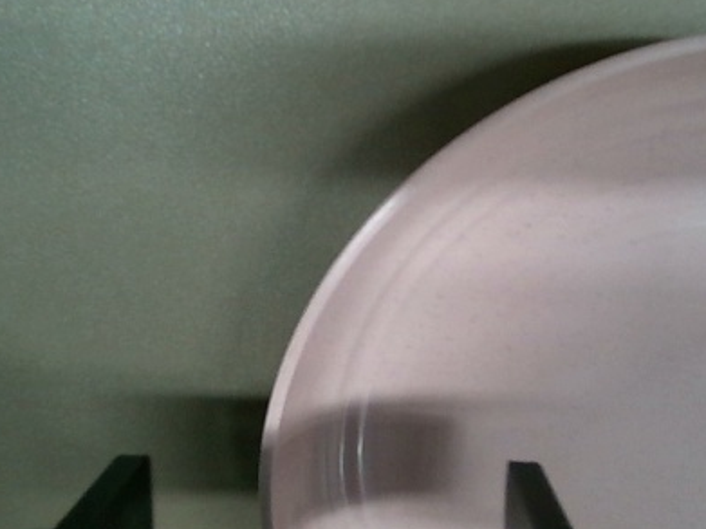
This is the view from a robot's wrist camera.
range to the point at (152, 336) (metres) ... 0.171
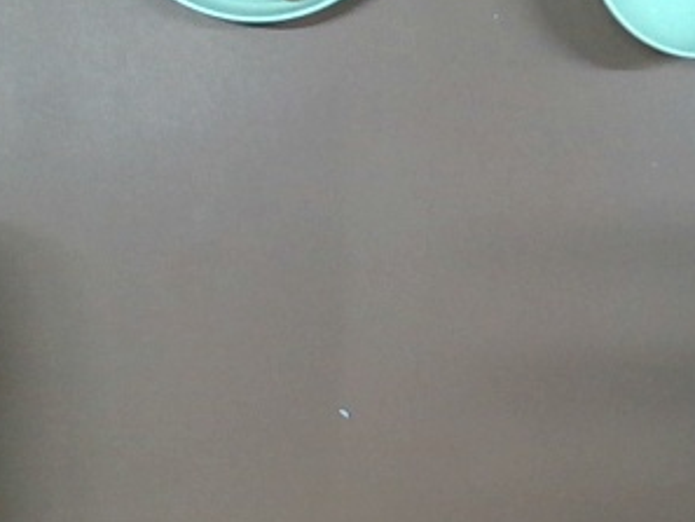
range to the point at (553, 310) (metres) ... 0.587
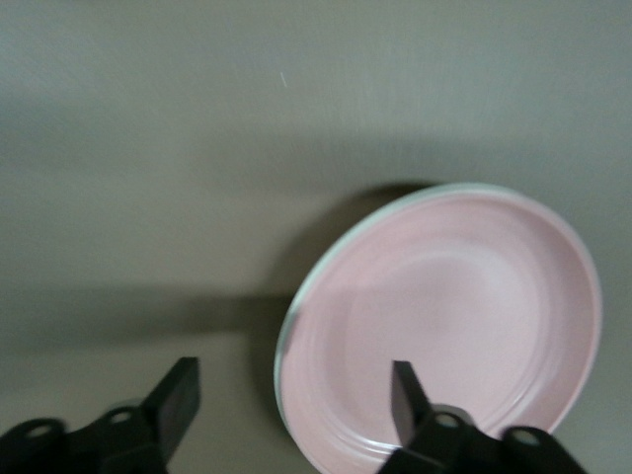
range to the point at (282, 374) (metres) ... 0.200
